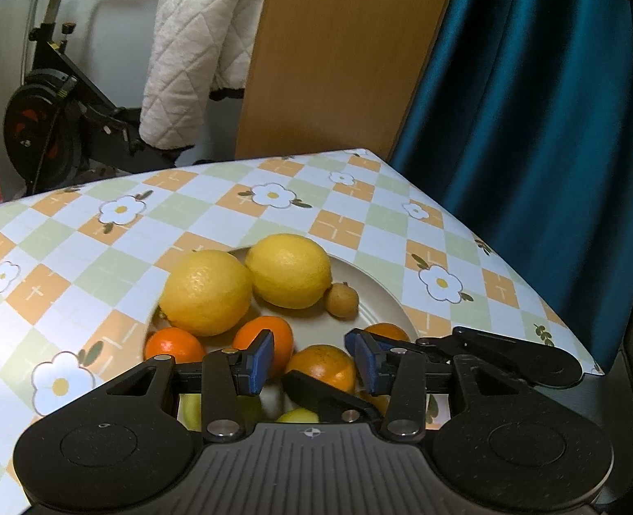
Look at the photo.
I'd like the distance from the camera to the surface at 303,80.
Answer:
The depth of the surface at 303,80 is 48.3 centimeters.
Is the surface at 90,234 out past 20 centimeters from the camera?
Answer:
Yes
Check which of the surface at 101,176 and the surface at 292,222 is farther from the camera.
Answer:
Seen from the camera, of the surface at 101,176 and the surface at 292,222 the further one is the surface at 101,176.
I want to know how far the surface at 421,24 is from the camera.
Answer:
The range from the camera to the surface at 421,24 is 40.5 centimeters.
